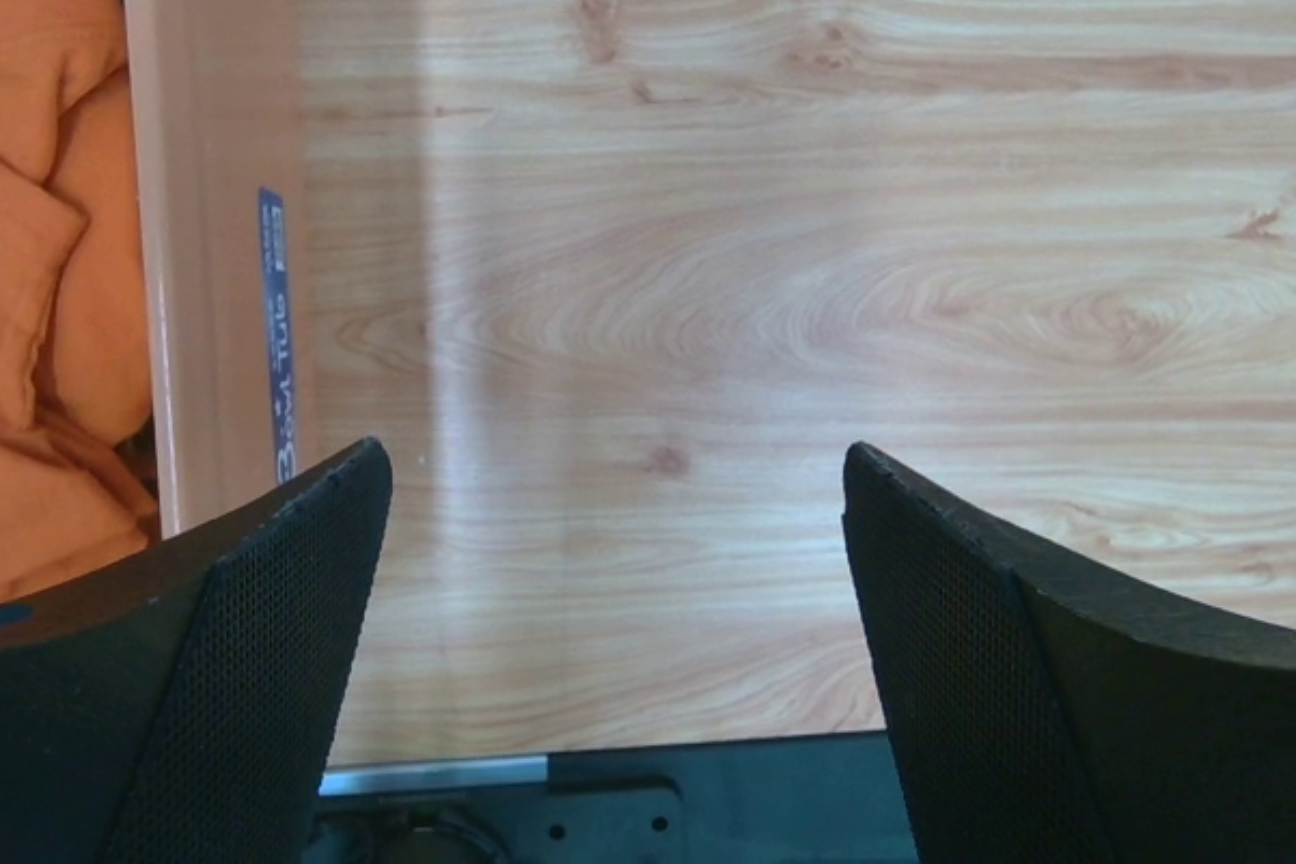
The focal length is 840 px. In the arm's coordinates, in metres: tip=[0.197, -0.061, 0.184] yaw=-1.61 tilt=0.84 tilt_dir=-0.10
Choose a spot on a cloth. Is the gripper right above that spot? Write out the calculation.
Cloth: at (33, 367)
Going straight down, the gripper lands at: (585, 393)
Gap right in the image ≈ -0.165 m
Gap up in the image ≈ 0.012 m
Image right, in the arm's axes = (cos(yaw), sin(yaw)) = (cos(-1.61), sin(-1.61)) = (-0.039, -0.999)
Image up, in the arm's axes = (-sin(yaw), cos(yaw)) = (0.999, -0.039)
Move = gap right · image right + gap up · image up = -0.165 · (-0.039, -0.999) + 0.012 · (0.999, -0.039) = (0.018, 0.164) m
New position = tip + move = (0.197, -0.061) + (0.018, 0.164) = (0.215, 0.103) m
Length of the move = √(0.018² + 0.164²) = 0.165 m
Lined up (within 0.02 m)? 0.165 ≥ 0.02, so no
